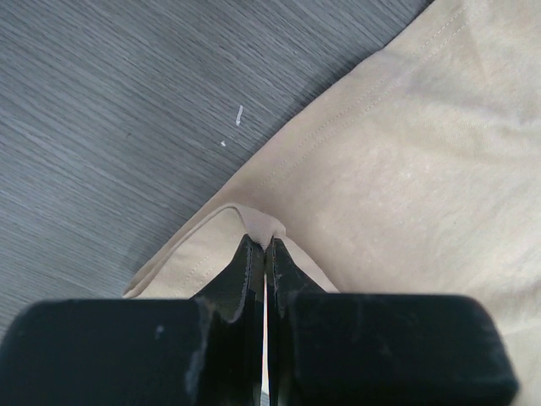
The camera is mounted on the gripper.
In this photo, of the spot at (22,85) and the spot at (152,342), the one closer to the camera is the spot at (152,342).
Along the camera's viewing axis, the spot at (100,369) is 30 millimetres out.
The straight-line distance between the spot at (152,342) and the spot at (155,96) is 163 millimetres.
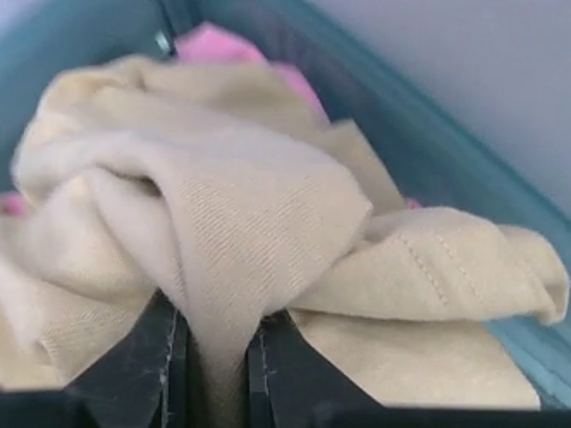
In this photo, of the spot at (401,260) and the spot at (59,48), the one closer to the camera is the spot at (401,260).
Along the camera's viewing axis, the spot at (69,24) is 389 millimetres out.
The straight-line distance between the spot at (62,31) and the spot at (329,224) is 313 millimetres.
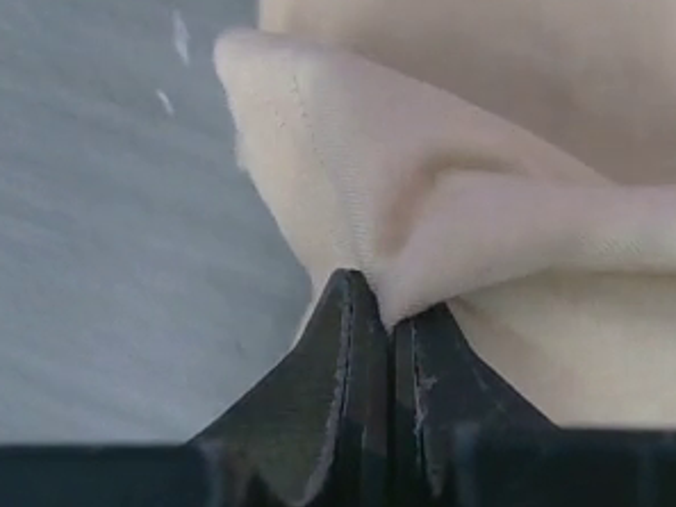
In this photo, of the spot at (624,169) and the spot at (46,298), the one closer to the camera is the spot at (624,169).
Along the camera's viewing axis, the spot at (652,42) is 209 millimetres out.
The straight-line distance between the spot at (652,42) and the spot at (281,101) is 91 millimetres.
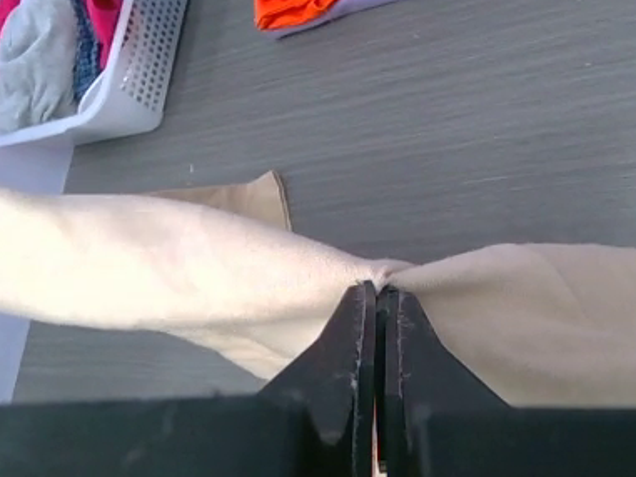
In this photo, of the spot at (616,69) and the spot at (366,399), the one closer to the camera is the spot at (366,399).
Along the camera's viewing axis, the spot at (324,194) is 617 millimetres out.
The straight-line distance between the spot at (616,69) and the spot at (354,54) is 261 millimetres.
